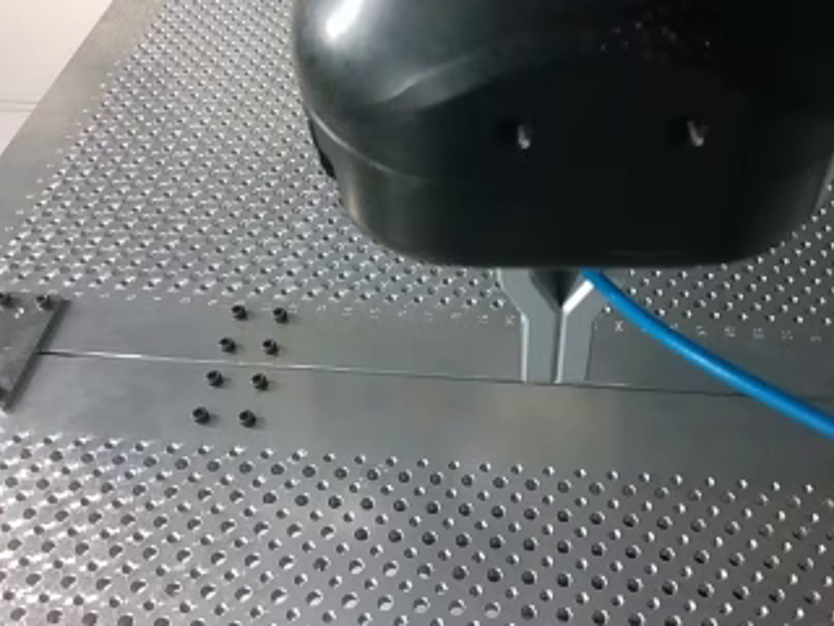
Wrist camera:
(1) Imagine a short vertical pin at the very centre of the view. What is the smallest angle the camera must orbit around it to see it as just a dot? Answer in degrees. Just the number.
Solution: 42
